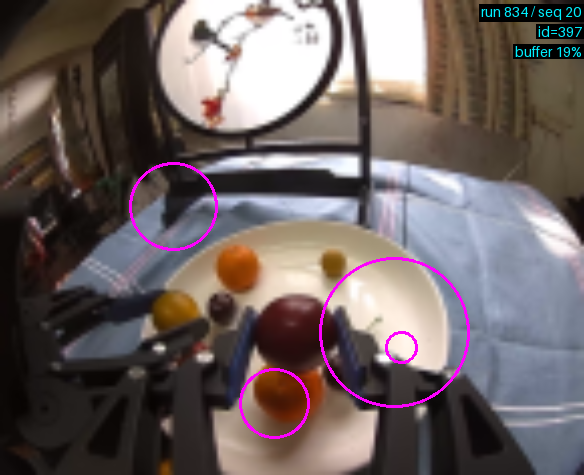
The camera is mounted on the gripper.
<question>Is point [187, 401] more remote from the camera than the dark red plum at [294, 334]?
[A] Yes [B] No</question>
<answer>[B] No</answer>
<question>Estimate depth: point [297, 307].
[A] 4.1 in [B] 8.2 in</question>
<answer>[A] 4.1 in</answer>
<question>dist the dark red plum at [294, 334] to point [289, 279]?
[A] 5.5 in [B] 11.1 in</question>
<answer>[A] 5.5 in</answer>
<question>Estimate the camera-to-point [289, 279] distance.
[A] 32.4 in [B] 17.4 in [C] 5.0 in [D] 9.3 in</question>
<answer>[D] 9.3 in</answer>
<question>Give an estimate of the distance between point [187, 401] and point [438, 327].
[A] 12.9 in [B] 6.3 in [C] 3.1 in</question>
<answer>[B] 6.3 in</answer>
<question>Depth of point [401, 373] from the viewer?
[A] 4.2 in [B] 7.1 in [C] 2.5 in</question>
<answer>[C] 2.5 in</answer>
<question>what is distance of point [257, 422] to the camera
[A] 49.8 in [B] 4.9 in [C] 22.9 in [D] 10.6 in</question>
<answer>[B] 4.9 in</answer>
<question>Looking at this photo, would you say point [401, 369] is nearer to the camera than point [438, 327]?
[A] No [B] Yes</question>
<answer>[B] Yes</answer>
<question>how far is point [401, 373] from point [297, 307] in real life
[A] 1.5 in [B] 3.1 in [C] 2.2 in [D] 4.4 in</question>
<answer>[C] 2.2 in</answer>
